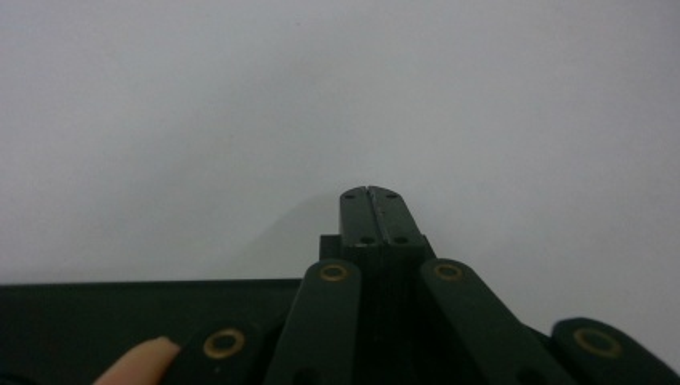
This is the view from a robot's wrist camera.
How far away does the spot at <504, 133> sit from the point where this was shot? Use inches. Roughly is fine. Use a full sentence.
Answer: From the viewpoint of this photo, the spot at <504, 133> is 5 inches away.
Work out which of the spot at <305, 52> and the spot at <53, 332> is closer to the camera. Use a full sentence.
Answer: Between the spot at <53, 332> and the spot at <305, 52>, the nearer to the camera turns out to be the spot at <53, 332>.
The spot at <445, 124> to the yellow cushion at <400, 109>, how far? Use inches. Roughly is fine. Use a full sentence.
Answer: I can't spot any yellow cushion.
